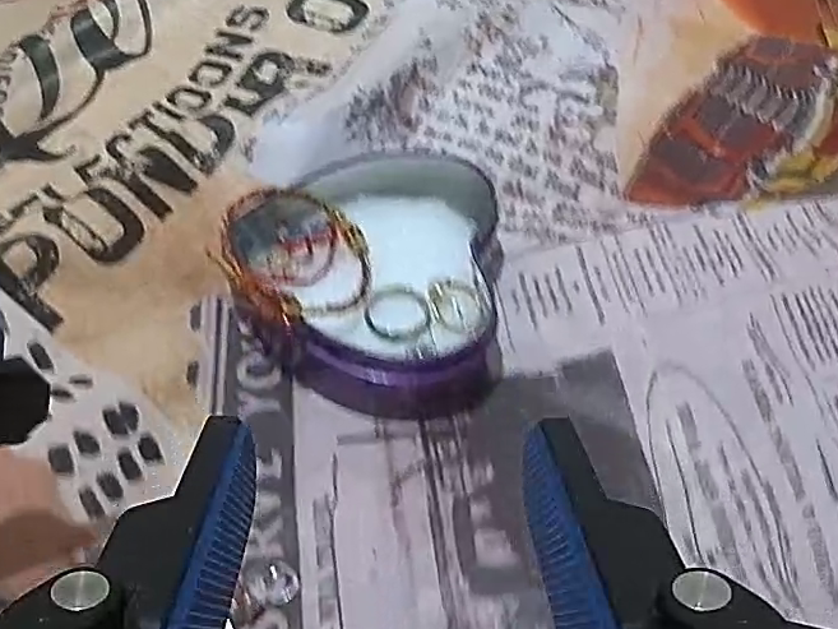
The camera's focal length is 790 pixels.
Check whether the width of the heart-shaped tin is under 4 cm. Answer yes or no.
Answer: no
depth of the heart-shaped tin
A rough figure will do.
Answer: 27 cm
